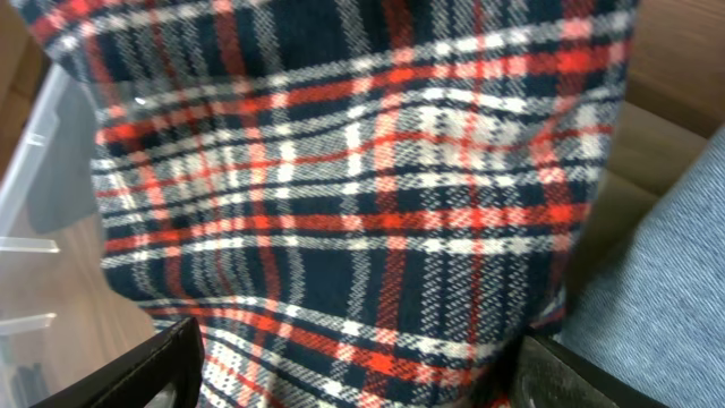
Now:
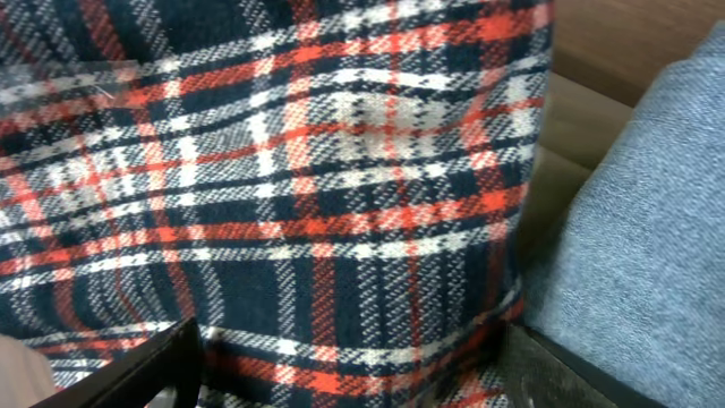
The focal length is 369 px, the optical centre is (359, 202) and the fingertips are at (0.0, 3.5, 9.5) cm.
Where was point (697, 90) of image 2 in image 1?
out of view
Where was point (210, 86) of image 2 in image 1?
[313, 100]
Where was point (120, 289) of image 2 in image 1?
[219, 267]
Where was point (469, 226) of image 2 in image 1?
[534, 233]
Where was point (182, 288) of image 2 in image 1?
[271, 269]
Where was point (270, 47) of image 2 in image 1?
[367, 67]
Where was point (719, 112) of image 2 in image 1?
out of view
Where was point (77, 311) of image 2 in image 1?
[182, 282]
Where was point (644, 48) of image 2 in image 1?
[719, 80]
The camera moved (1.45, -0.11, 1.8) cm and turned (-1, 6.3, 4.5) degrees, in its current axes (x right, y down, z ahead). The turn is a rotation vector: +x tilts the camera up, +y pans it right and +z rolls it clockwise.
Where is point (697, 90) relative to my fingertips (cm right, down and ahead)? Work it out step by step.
Match in image 1: out of view, so can't triangulate
Depth ≈ 8.3 cm
Right of the camera = (x - centre x) · depth / focal length = (697 - 359) · 8.3 / 369 = 7.6 cm
Down from the camera = (y - centre y) · depth / focal length = (90 - 202) · 8.3 / 369 = -2.5 cm
From the fingertips = (right, down, depth) - fingertips = (7.6, -2.5, 8.3) - (0.0, 3.5, 9.5) = (7.6, -6.0, -1.2) cm
Would the fingertips close on that exact spot? no
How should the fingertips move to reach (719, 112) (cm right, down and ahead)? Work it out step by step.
Match in image 1: out of view, so can't triangulate
Depth ≈ 7.9 cm
Right of the camera ≈ 7.9 cm
Down from the camera ≈ -2.0 cm
From the fingertips = (right, down, depth) - fingertips = (7.9, -2.0, 7.9) - (0.0, 3.5, 9.5) = (7.9, -5.5, -1.6) cm
Would the fingertips close on that exact spot? no
